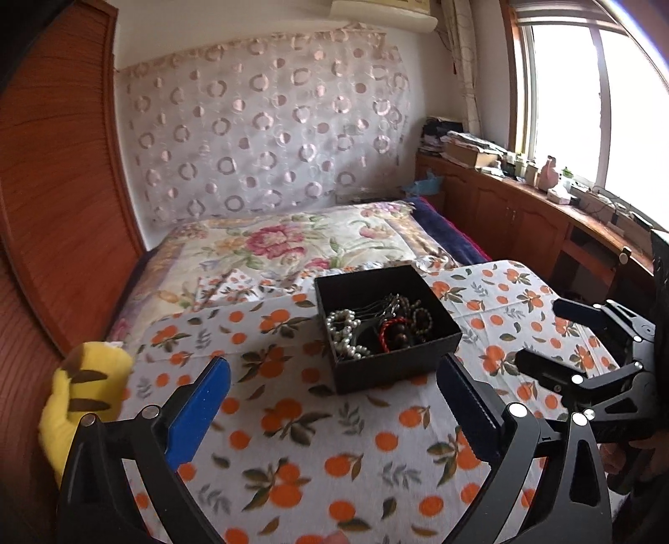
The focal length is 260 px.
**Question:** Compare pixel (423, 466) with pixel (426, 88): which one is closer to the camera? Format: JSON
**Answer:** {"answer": "pixel (423, 466)"}

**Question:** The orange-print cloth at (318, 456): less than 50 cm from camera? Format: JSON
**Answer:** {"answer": true}

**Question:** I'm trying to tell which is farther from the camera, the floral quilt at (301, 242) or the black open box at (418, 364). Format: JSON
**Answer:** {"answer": "floral quilt"}

